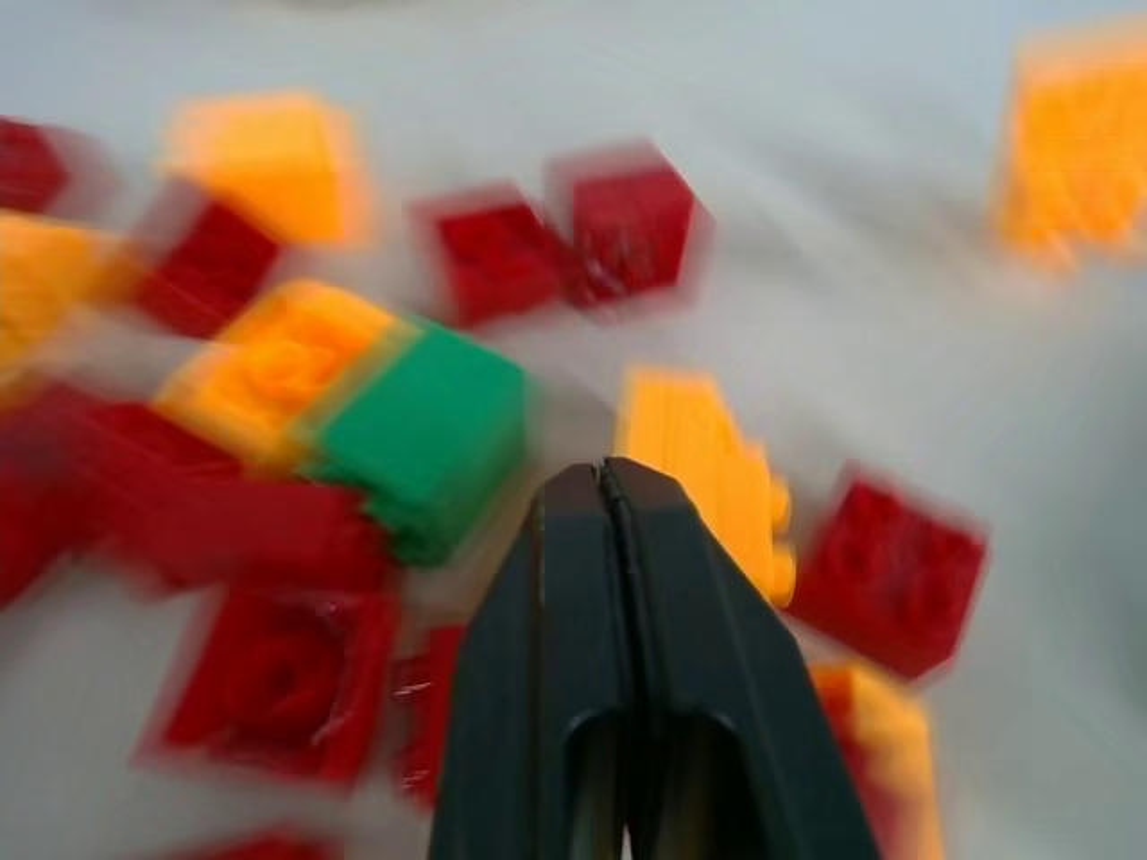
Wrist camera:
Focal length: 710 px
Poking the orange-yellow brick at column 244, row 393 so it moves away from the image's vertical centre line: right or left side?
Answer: right
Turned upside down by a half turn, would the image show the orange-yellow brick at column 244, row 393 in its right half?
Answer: yes
